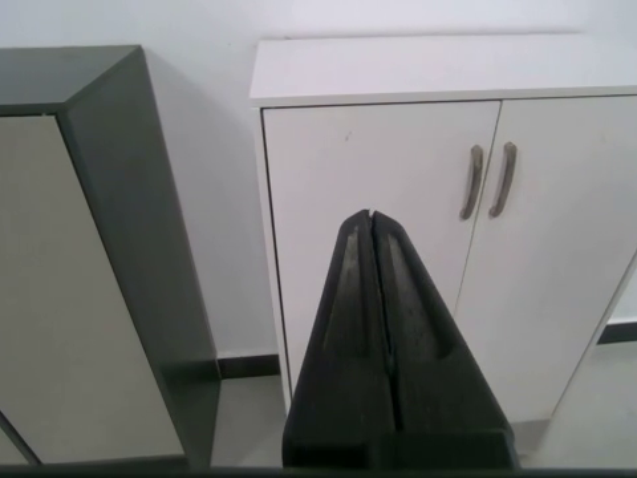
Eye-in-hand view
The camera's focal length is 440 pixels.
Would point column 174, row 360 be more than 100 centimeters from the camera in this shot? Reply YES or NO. NO
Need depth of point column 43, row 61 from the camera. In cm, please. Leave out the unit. 54.4
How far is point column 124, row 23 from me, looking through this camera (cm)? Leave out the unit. 60.6
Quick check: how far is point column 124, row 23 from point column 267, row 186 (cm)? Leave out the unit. 34.5
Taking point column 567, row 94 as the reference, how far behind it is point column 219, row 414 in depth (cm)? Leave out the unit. 53.8
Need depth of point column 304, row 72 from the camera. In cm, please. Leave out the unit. 48.0
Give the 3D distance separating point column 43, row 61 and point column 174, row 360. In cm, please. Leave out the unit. 43.9
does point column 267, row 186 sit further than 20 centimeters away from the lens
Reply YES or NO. YES
